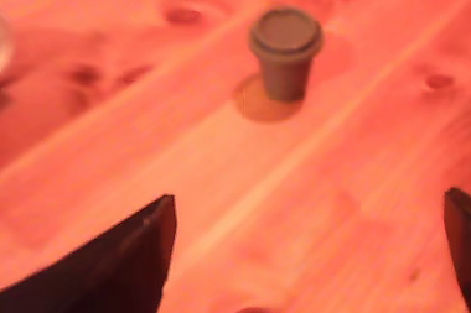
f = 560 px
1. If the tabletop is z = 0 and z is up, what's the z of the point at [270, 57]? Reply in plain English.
Its height is 0.04m.
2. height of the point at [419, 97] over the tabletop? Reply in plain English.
It's 0.00m up.
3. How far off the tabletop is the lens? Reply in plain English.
The camera is at 0.21m.
